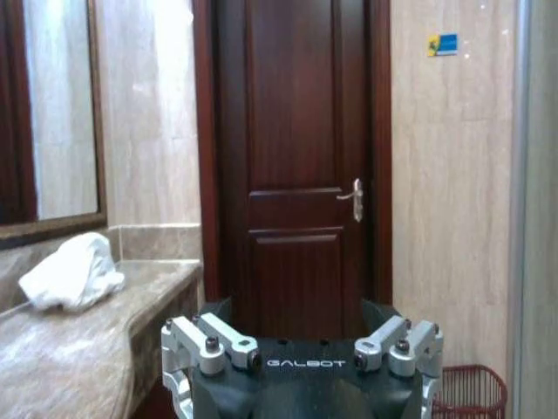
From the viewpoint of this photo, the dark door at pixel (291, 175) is 134.7 cm away.
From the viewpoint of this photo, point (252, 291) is 138.1 cm away.
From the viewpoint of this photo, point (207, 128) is 122.6 cm away.
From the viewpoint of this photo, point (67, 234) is 97.6 cm away.
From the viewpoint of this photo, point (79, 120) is 126.8 cm away.
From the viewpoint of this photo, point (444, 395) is 123.6 cm away.
